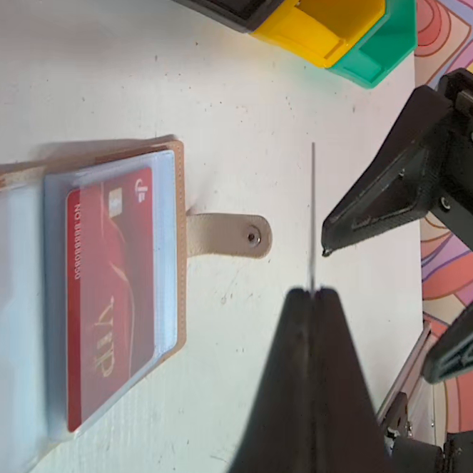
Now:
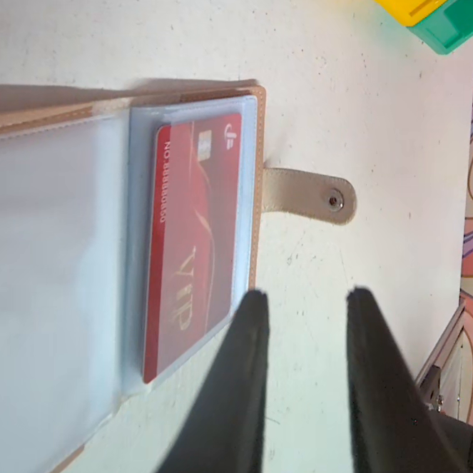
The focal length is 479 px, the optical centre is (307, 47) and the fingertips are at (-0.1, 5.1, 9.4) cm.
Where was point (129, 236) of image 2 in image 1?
[47, 292]
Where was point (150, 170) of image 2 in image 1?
[62, 230]
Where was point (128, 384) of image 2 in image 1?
[53, 431]
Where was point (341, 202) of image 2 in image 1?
[258, 238]
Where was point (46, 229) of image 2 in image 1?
out of view
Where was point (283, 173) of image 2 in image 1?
[207, 217]
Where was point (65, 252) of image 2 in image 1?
out of view
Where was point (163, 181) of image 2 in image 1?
[75, 240]
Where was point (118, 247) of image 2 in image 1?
[36, 303]
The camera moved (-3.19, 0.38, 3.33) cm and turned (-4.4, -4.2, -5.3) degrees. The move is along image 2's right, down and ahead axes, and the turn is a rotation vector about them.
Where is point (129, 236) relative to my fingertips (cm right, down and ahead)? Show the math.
Match in image 1: (47, 292)
Lens distortion: small
With the camera's turn undone = (47, 292) rotated by (4.4, 4.2, 5.3) degrees = (80, 218)
Shift in x = 80 - 129 = -49 px
Pixels from centre = 80 - 307 = -227 px
Depth = (focal length * move right - pixels from centre * move ahead) / shift = (479 * (-3.19) - (-227) * 3.33) / (-49) = (-1528.01 - (-755.91)) / (-49) = -772.1 / (-49) = 15.8 cm
Right of the camera ~ -5.9 cm
Down from the camera ~ 5.9 cm
Offset = (right, down, depth) - fingertips = (-5.9, 5.9, 15.8) - (-0.1, 5.1, 9.4) = (-5.8, 0.8, 6.4) cm
Between the fingers? no
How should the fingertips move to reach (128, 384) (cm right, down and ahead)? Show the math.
Match in image 1: (53, 431)
Lens distortion: small
With the camera's turn undone = (53, 431) rotated by (4.4, 4.2, 5.3) degrees = (79, 341)
Shift in x = 79 - 128 = -49 px
Pixels from centre = 79 - 307 = -228 px
Depth = (focal length * move right - pixels from centre * move ahead) / shift = (479 * (-3.19) - (-228) * 3.33) / (-49) = (-1528.01 - (-759.24)) / (-49) = -768.77 / (-49) = 15.7 cm
Right of the camera ~ -5.9 cm
Down from the camera ~ 10.4 cm
Offset = (right, down, depth) - fingertips = (-5.9, 10.4, 15.7) - (-0.1, 5.1, 9.4) = (-5.8, 5.3, 6.3) cm
Between the fingers? no
